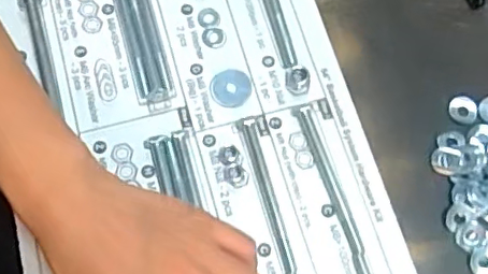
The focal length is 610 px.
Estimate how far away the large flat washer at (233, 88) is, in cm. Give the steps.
Endpoints: (210, 88), (252, 88)
Actual size: about 3.0 cm
Size in pixels = 252 - 210 = 42 px
Depth = focal length * actual size / size in pixels = 610 * 3.0 / 42 = 43.6 cm
